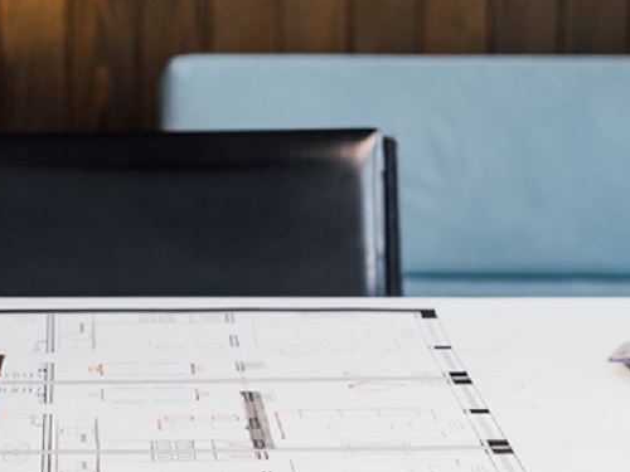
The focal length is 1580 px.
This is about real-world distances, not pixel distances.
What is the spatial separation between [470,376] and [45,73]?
1.88 m

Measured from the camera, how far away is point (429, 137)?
2811mm

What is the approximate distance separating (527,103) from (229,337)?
1.50m

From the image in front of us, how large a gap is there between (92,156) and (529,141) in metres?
1.27

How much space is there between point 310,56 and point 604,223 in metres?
0.60

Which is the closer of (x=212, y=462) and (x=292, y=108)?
(x=212, y=462)

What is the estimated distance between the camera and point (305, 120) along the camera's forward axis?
9.16 feet

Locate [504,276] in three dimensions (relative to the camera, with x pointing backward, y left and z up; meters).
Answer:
(-2.87, -0.33, -0.07)

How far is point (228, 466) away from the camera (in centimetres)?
112

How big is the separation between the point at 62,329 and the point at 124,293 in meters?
0.25

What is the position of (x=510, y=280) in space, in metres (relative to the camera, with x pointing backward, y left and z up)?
(-2.86, -0.34, -0.08)

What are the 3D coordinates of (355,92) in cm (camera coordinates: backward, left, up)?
(-281, -7, 25)

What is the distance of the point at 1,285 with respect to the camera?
5.51ft

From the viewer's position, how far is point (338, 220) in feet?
5.73

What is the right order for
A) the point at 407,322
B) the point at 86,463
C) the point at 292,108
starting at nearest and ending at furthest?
the point at 86,463
the point at 407,322
the point at 292,108

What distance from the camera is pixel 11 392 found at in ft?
4.13

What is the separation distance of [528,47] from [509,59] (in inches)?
12.0

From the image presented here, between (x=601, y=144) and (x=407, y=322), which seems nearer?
(x=407, y=322)

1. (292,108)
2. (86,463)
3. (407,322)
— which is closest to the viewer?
(86,463)

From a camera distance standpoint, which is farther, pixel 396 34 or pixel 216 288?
pixel 396 34

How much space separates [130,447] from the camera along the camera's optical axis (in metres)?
1.14

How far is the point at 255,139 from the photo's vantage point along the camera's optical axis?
1750 millimetres

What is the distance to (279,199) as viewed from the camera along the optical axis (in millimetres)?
1742
